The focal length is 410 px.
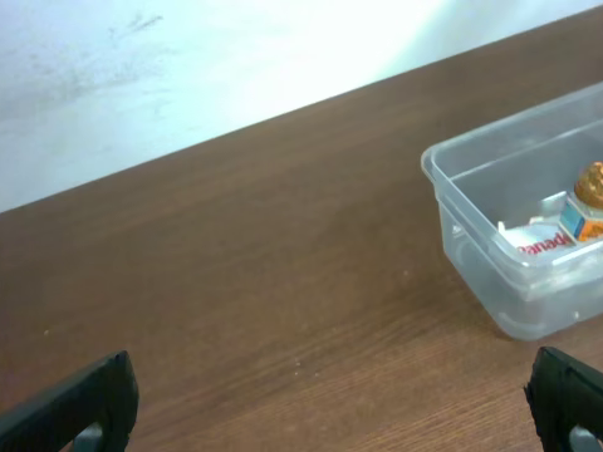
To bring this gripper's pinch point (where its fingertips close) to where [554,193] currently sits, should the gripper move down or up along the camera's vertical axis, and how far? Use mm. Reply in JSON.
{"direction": "up", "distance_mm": 63}

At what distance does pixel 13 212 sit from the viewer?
605mm

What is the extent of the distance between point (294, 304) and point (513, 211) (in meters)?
0.212

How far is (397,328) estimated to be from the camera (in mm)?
309

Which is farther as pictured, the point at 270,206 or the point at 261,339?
the point at 270,206

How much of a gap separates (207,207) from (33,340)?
0.698ft

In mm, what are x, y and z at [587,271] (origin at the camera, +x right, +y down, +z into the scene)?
(169, 27, 226)

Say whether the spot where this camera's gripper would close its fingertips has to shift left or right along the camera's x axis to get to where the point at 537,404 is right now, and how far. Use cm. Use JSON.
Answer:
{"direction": "right", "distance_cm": 4.7}

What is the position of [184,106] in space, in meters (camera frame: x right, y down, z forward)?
(-0.162, -0.167, 0.583)

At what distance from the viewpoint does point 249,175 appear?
0.518 m

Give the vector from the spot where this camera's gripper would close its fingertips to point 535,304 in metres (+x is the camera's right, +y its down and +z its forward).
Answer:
(0.136, 0.014, 0.143)

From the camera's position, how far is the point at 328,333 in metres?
0.323

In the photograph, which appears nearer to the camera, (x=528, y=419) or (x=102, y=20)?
(x=528, y=419)

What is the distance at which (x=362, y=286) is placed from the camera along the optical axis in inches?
13.65

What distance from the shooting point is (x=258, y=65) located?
0.572 meters

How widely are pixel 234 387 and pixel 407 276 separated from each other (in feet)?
0.537

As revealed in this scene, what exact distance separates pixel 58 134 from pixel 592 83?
0.692 meters

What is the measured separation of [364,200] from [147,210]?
272mm

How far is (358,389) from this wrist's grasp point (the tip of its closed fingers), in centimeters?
20.8

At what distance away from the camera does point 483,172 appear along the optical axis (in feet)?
1.037

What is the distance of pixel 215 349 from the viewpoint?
0.341 m

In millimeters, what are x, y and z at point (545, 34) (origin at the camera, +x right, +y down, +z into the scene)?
(380, -298, 600)

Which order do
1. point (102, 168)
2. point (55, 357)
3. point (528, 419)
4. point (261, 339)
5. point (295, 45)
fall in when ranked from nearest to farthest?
point (528, 419), point (261, 339), point (55, 357), point (295, 45), point (102, 168)

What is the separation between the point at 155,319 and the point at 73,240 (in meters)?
0.202

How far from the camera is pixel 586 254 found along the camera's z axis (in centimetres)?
20.4

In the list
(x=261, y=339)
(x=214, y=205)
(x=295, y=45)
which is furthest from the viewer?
(x=295, y=45)

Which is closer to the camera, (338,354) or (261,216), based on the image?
(338,354)
